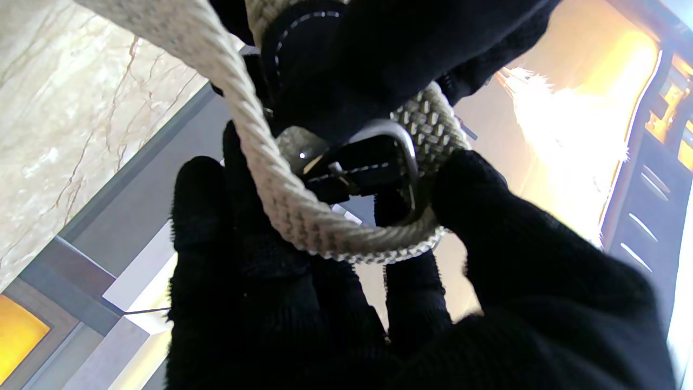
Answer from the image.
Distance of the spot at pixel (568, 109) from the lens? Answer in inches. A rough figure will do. About 21 in.
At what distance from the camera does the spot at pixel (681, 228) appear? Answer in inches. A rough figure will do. Depth: 21 in.
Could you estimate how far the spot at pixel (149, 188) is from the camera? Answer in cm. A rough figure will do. 37 cm.
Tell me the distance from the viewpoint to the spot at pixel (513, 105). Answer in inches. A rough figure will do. About 20 in from the camera.
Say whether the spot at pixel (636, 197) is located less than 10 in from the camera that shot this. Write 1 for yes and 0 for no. 0
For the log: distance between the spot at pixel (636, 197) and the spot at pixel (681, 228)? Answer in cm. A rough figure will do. 11 cm
